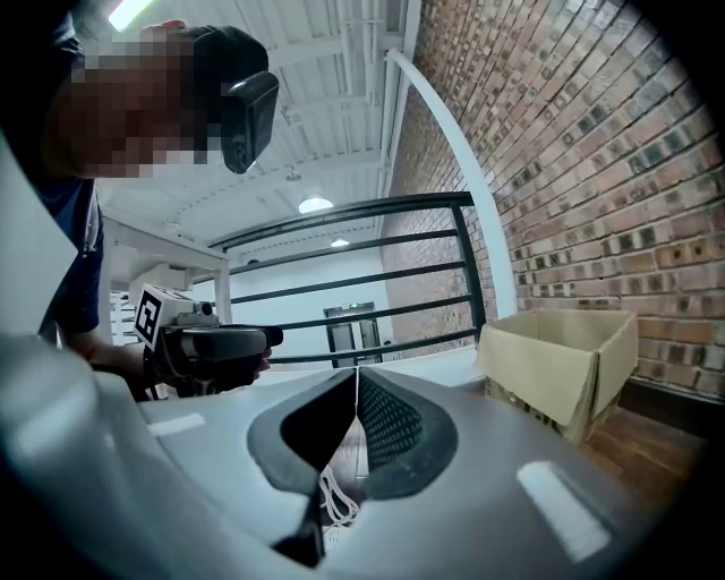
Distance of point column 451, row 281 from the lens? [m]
It's 1.359 m away.
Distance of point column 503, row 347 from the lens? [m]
It's 0.403 m away.
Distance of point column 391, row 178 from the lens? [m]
It's 2.549 m away.
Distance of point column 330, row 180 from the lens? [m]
It's 3.083 m away.
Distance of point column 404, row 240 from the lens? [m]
It's 0.821 m away.
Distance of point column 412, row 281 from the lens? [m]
It's 2.512 m away.
